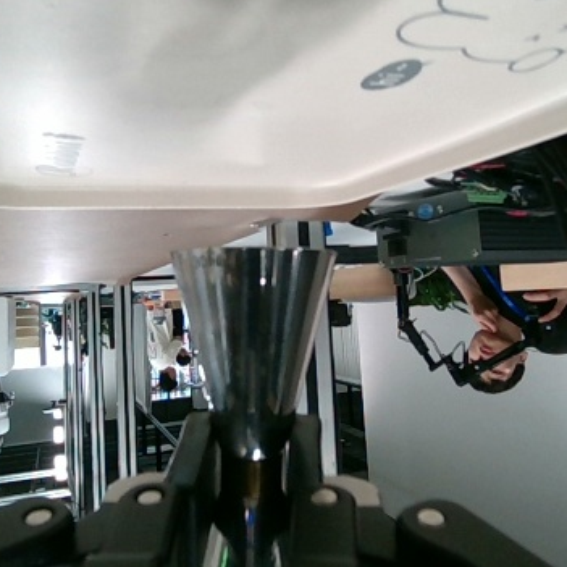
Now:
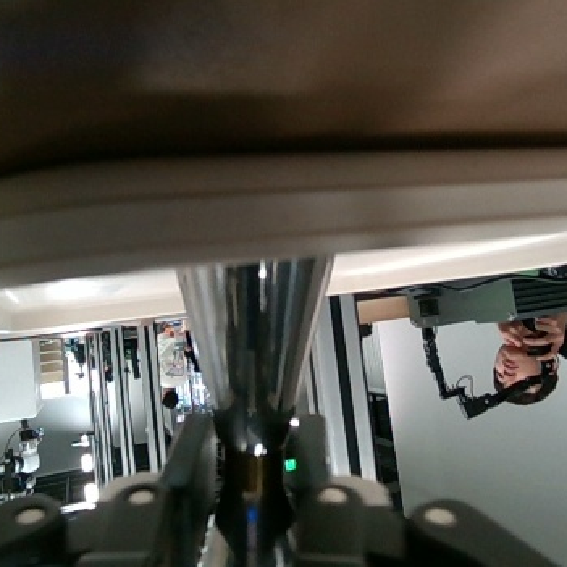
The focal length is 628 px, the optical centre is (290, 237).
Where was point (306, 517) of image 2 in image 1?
on the gripper
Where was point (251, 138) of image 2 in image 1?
out of view
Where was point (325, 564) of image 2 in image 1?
on the gripper
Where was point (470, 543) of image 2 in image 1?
on the gripper
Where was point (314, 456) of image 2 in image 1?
on the gripper
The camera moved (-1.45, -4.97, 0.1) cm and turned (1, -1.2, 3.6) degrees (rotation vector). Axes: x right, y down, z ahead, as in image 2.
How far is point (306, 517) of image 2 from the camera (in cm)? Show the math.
In image 1: it moves with the camera, so can't triangulate
Depth by eye ≈ 11.2 cm
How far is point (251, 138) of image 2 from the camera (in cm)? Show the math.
In image 1: out of view, so can't triangulate
Depth by eye ≈ 7.7 cm
